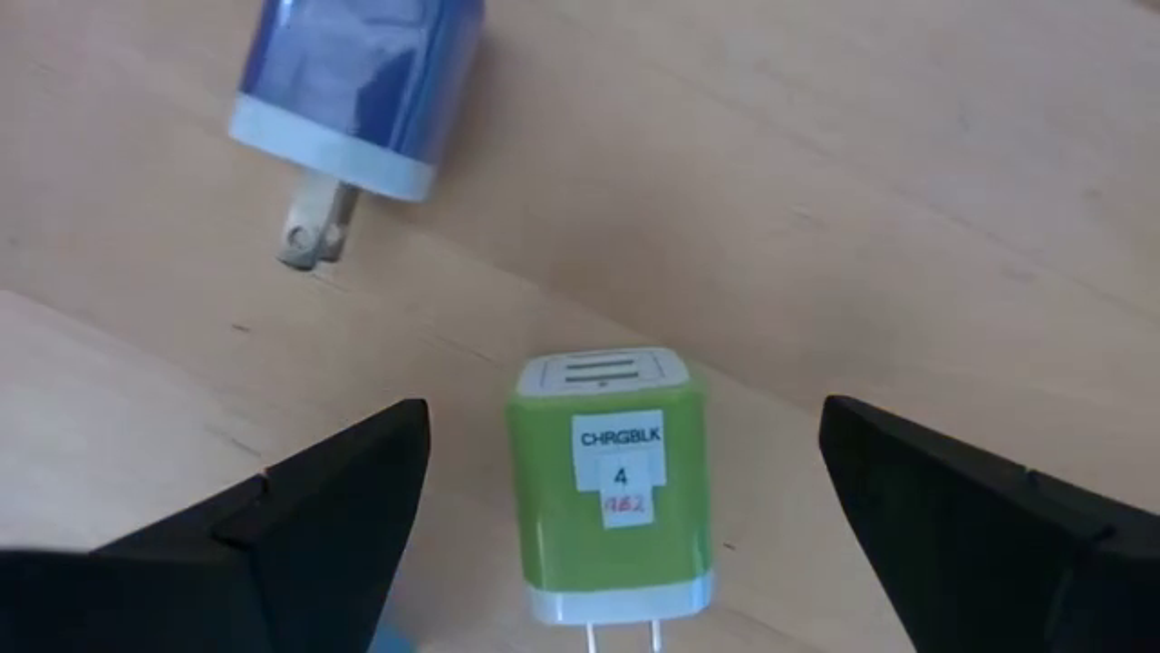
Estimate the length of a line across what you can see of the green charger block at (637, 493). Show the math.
Physical size ≈ 2.9 cm
Edge pixels: (520, 502), (708, 488)
Apparent size = √((708 - 520)² + (502 - 488)²) = 189 px
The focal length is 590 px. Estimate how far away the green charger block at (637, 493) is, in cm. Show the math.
Distance = focal length · physical size / apparent size = 590 · 2.9 / 189 = 9.1 cm
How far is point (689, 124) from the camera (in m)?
0.109
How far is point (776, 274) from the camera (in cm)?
11.4
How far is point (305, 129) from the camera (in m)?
0.081
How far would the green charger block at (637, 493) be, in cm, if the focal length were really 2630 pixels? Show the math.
Distance = focal length · physical size / apparent size = 2630 · 2.9 / 189 = 40.4 cm
